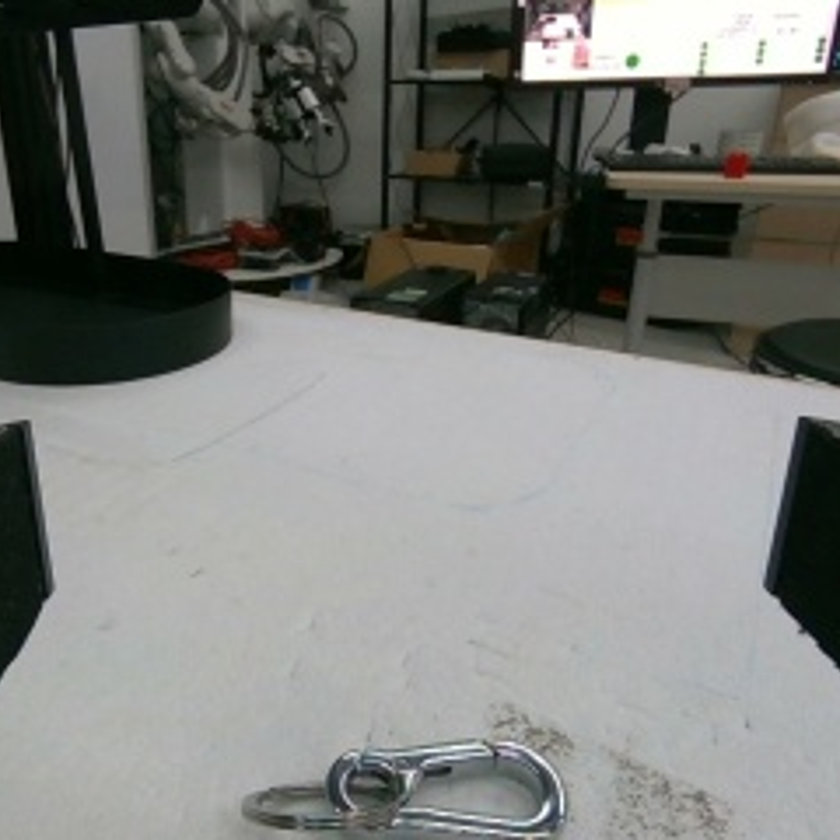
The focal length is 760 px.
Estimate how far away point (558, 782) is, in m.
0.153
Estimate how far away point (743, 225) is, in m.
2.288
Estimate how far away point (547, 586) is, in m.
0.223
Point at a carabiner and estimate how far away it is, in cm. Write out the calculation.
Location: (425, 792)
Endpoints: (264, 789), (565, 789)
Span in pixels = 565 - 264 = 301 px
True span ≈ 6.1 cm
Distance = focal length · true span / span in pixels = 760 · 6.1 / 301 = 15.4 cm
